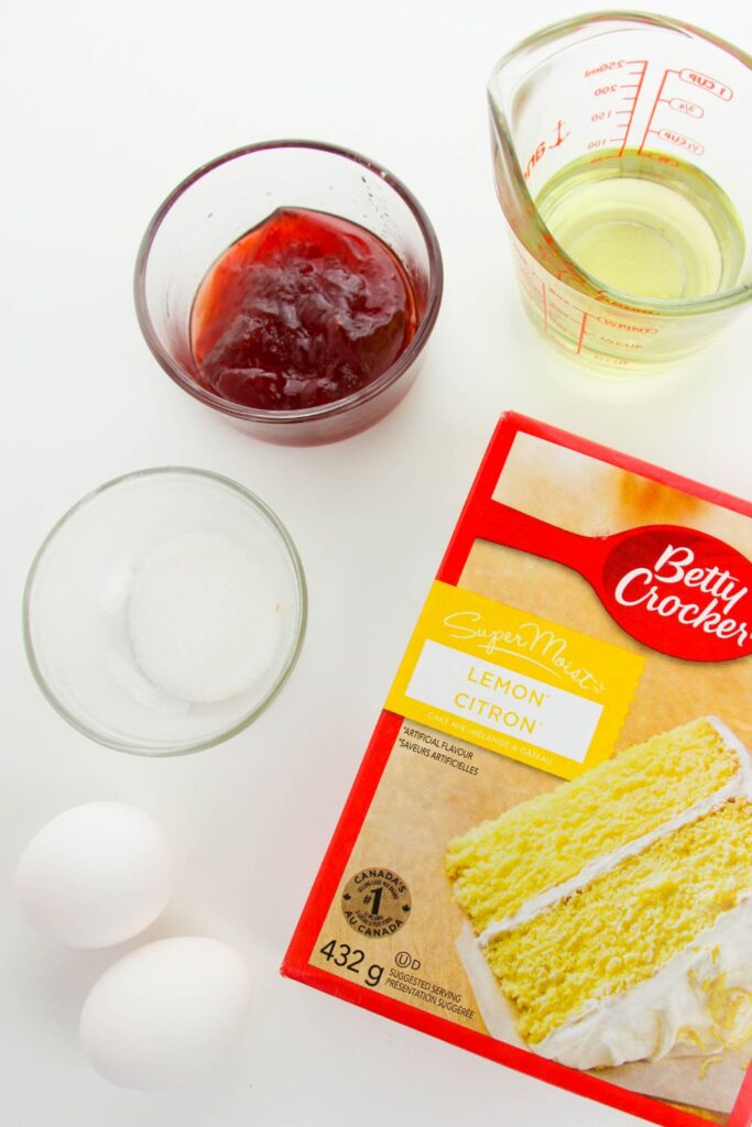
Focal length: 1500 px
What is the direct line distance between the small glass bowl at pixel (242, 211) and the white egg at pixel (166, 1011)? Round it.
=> approx. 0.25 metres
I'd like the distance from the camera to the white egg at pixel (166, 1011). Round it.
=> approx. 0.44 metres
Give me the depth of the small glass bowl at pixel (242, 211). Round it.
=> approx. 0.48 metres
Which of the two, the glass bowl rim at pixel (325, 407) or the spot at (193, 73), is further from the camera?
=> the spot at (193, 73)
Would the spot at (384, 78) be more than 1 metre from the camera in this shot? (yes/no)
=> no
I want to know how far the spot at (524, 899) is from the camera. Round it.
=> approx. 0.42 metres
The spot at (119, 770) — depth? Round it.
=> approx. 0.49 metres
